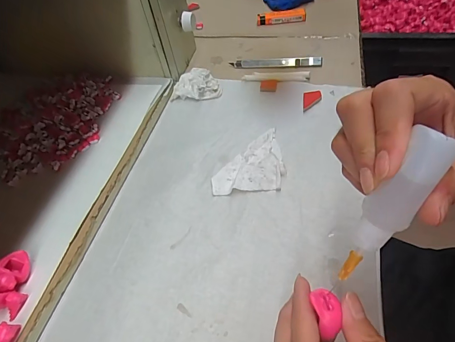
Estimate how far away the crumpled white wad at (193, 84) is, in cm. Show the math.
Opposite edges: (172, 92), (222, 90)
Real size ~ 6.9 cm
Size in pixels = sqrt((222 - 172)**2 + (92 - 90)**2) = 50 px
Focal length ~ 330 px
Depth = focal length * real size / size in pixels = 330 * 6.9 / 50 = 45.5 cm
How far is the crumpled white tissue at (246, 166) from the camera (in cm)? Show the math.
Opposite edges: (215, 174), (285, 174)
Real size ~ 7.6 cm
Size in pixels = 285 - 215 = 70 px
Depth = focal length * real size / size in pixels = 330 * 7.6 / 70 = 35.8 cm
